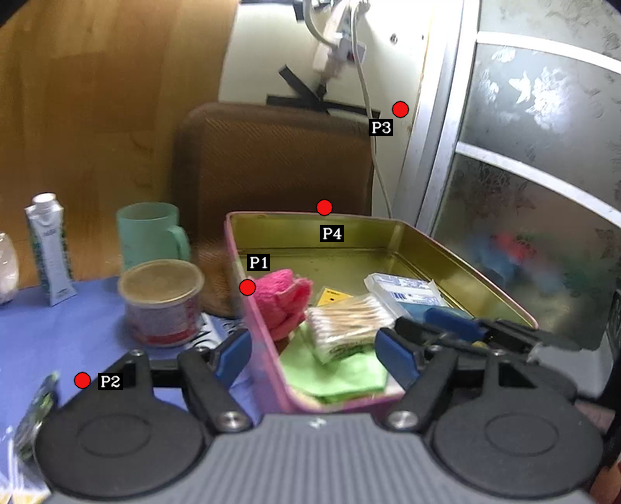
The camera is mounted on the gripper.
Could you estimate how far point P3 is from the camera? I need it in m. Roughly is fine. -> 0.53
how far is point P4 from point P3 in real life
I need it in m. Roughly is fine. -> 0.28
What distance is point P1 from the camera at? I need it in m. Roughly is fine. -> 0.23
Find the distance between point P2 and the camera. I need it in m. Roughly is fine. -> 0.17
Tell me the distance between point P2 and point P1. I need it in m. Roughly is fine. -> 0.18
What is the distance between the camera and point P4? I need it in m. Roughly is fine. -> 0.51
